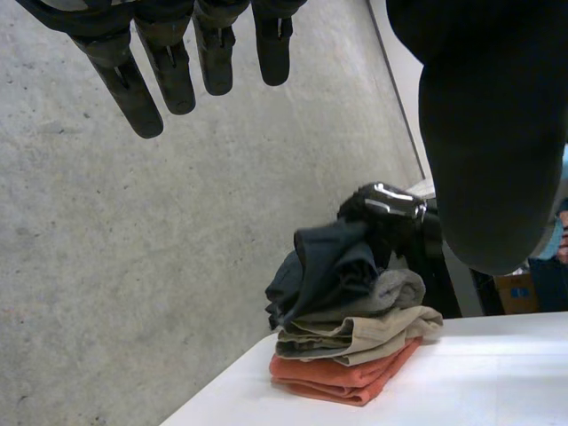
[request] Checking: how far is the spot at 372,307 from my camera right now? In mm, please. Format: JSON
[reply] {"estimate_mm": 491}
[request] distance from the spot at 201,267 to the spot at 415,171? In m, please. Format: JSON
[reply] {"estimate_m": 2.060}
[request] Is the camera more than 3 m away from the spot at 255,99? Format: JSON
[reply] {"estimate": false}
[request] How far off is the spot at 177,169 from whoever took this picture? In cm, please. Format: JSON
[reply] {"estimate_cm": 81.1}
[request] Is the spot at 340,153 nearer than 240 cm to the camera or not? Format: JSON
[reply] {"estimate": true}
